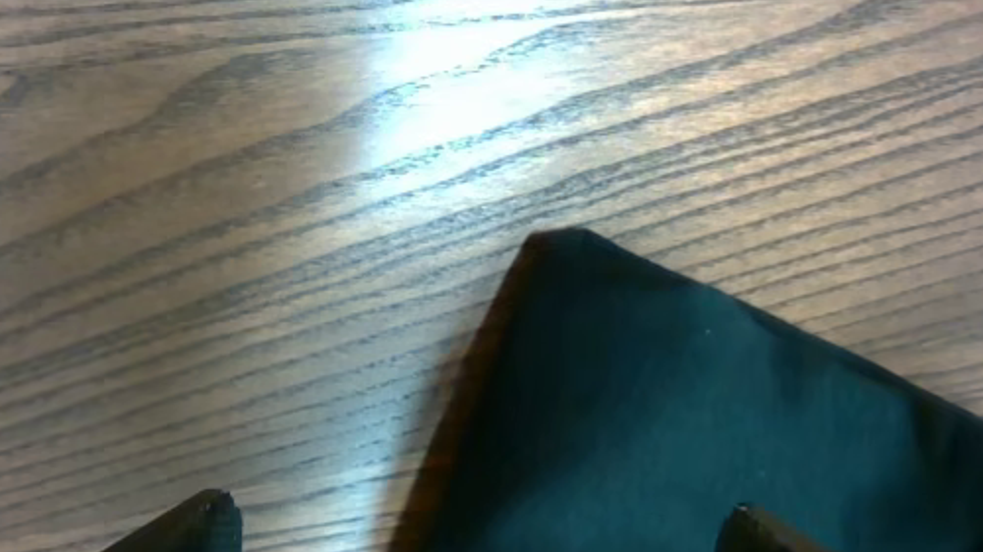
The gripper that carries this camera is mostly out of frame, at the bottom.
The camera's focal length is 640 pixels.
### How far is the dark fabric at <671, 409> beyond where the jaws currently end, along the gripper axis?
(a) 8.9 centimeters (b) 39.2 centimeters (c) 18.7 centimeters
a

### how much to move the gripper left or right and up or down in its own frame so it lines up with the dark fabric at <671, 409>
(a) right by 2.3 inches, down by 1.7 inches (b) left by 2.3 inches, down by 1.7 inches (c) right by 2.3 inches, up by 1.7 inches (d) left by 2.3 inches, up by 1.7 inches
a

